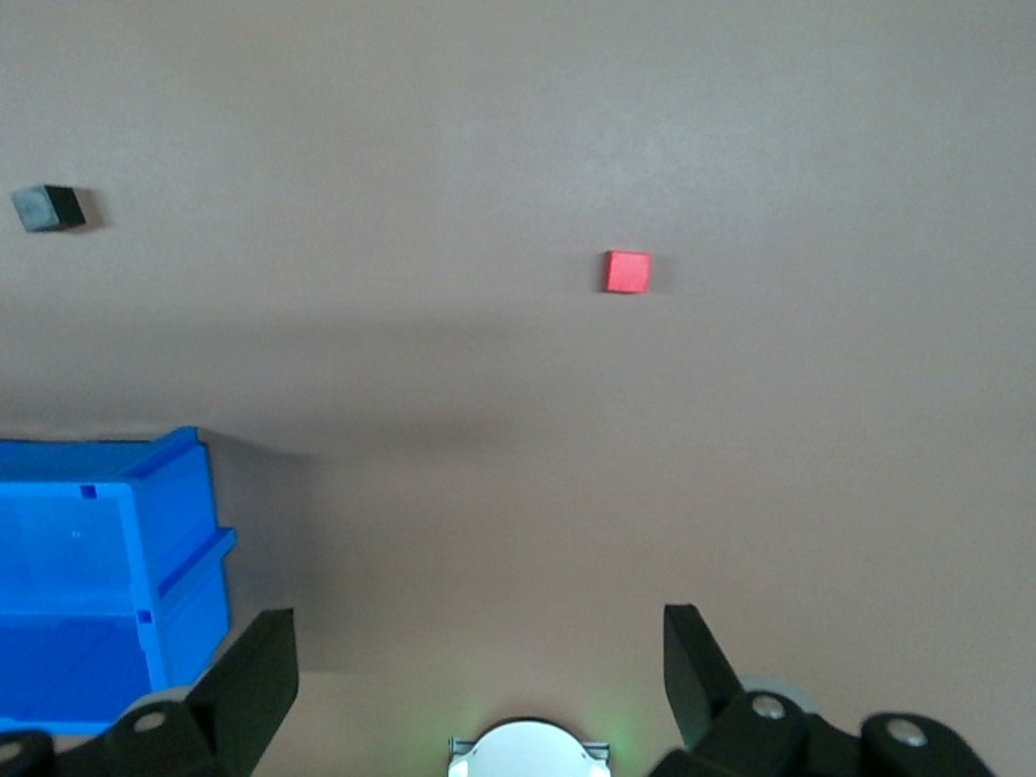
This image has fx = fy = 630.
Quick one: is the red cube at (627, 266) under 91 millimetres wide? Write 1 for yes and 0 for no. 1
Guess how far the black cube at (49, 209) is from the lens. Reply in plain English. The depth is 563 millimetres.
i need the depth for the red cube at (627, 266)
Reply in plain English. About 564 millimetres from the camera.
